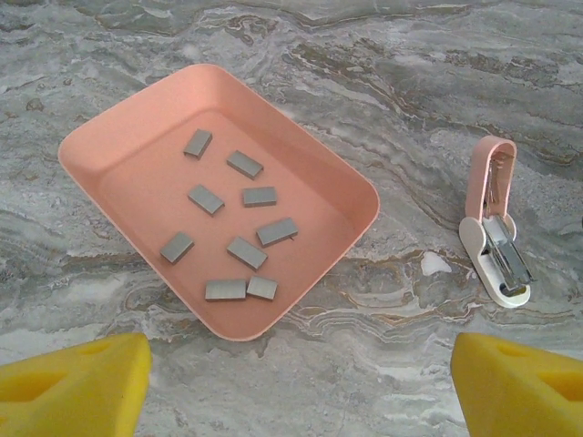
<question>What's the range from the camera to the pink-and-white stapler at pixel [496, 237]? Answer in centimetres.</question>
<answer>Roughly 24.4 cm.</answer>
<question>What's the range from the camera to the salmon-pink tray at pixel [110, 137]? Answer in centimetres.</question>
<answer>Roughly 25.2 cm.</answer>
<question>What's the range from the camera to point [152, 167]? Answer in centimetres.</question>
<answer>Roughly 27.0 cm.</answer>
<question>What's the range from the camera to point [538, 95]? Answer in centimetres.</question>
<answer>Roughly 34.8 cm.</answer>
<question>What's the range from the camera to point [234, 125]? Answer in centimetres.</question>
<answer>Roughly 29.6 cm.</answer>
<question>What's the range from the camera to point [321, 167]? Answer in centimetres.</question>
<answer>Roughly 25.2 cm.</answer>
